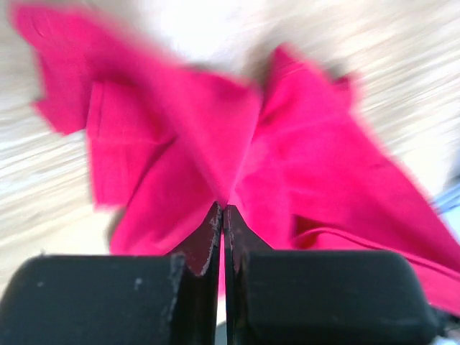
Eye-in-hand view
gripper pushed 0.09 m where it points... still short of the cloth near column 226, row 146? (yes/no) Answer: No.
